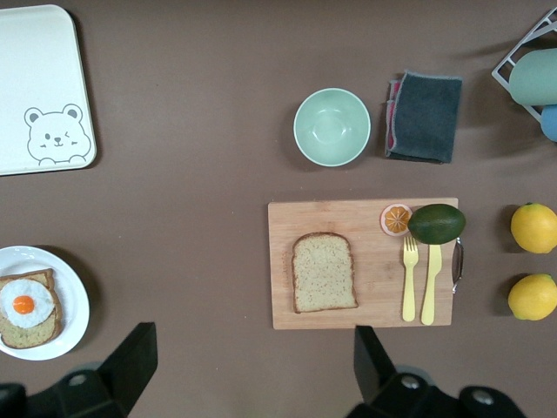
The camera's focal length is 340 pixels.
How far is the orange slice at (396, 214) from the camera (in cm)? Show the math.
Real size ~ 5.7 cm
Endpoints: (391, 235), (399, 203)
Size in pixels = sqrt((399 - 391)**2 + (235 - 203)**2) = 33 px
Depth = focal length * real size / size in pixels = 340 * 5.7 / 33 = 58.7 cm
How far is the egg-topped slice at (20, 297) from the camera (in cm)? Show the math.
Real size ~ 9.3 cm
Endpoints: (6, 283), (43, 320)
Size in pixels = sqrt((43 - 6)**2 + (320 - 283)**2) = 52 px
Depth = focal length * real size / size in pixels = 340 * 9.3 / 52 = 60.8 cm
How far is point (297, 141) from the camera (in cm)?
53.8
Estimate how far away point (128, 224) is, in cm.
61.5
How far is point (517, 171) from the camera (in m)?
0.575
